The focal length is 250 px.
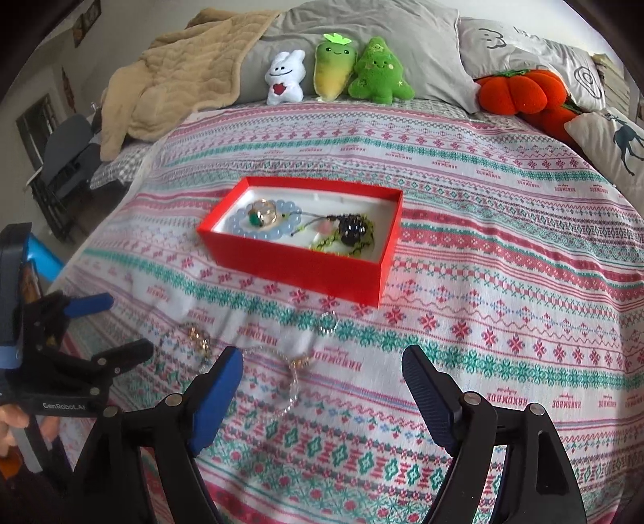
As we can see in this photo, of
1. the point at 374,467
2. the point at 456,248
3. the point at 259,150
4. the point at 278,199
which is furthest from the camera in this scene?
the point at 259,150

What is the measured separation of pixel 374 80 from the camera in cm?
44.1

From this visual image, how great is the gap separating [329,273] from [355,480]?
14.7 cm

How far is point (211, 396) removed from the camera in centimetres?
7.5

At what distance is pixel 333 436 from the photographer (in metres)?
0.144

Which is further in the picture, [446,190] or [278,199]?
[446,190]

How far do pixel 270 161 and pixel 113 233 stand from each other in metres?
0.320

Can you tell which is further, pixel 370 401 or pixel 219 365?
pixel 370 401

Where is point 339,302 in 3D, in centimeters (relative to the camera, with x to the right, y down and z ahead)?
(1.4, 1.6, 21.0)

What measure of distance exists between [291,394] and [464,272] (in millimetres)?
179

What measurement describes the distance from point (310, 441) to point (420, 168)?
1.143ft

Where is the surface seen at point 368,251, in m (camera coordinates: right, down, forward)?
(0.035, -0.026, 0.192)

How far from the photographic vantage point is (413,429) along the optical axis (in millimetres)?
141

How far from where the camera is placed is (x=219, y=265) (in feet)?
0.848

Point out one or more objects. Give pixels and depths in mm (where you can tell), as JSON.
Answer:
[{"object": "orange plush pumpkin", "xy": [519, 93]}, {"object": "pale blue bead bracelet", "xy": [241, 219]}, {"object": "small ring", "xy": [328, 322]}, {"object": "sparkly bangle", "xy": [294, 388]}, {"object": "dark chair", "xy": [65, 161]}, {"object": "red box", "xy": [298, 270], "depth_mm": 201}]

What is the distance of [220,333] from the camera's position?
0.205 metres

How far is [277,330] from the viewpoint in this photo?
0.654 feet

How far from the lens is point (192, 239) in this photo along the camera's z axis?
0.268m
